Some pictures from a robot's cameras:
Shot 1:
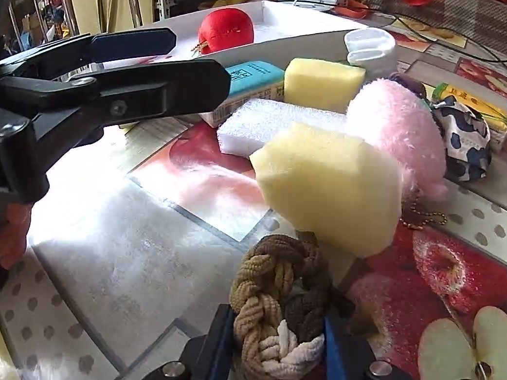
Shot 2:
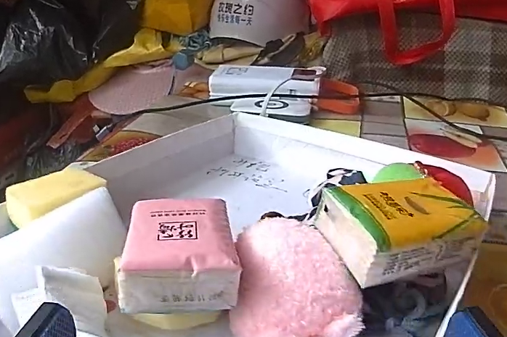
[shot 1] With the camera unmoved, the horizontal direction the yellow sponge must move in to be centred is left.
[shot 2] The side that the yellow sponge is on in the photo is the left.
